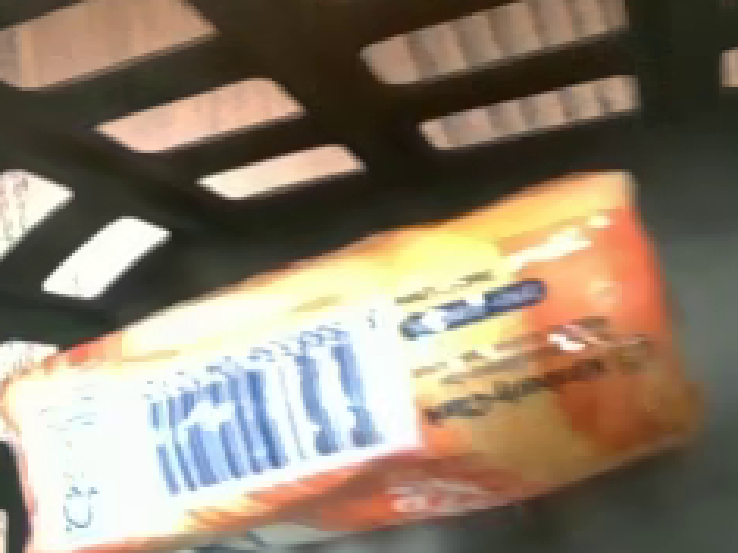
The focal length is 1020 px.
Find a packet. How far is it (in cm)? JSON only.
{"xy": [429, 373], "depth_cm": 10.0}
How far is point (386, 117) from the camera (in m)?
0.120
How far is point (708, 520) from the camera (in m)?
0.140
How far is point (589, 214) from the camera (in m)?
0.097
